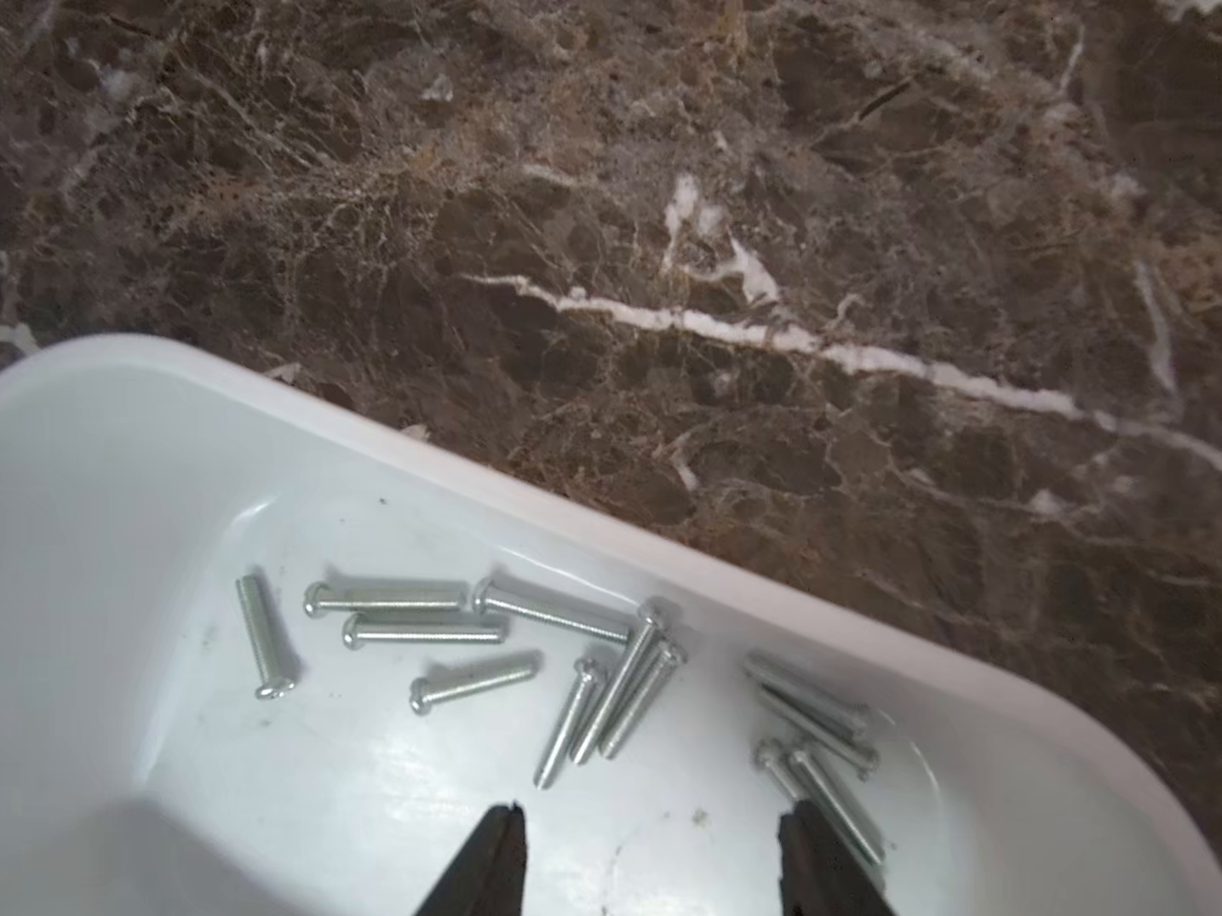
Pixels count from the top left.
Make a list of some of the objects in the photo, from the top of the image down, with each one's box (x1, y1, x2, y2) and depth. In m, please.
- silver metal screw: [236, 574, 296, 700]; 0.164 m
- silver metal screw: [470, 577, 630, 644]; 0.159 m
- silver metal screw: [304, 581, 468, 618]; 0.162 m
- silver metal screw: [571, 602, 664, 765]; 0.153 m
- silver metal screw: [343, 615, 508, 650]; 0.162 m
- silver metal screw: [599, 638, 687, 759]; 0.153 m
- silver metal screw: [742, 650, 871, 742]; 0.147 m
- silver metal screw: [410, 652, 541, 715]; 0.158 m
- silver metal screw: [533, 657, 605, 789]; 0.154 m
- silver metal screw: [757, 687, 880, 779]; 0.146 m
- silver metal screw: [753, 739, 810, 804]; 0.148 m
- silver metal screw: [789, 746, 885, 867]; 0.145 m

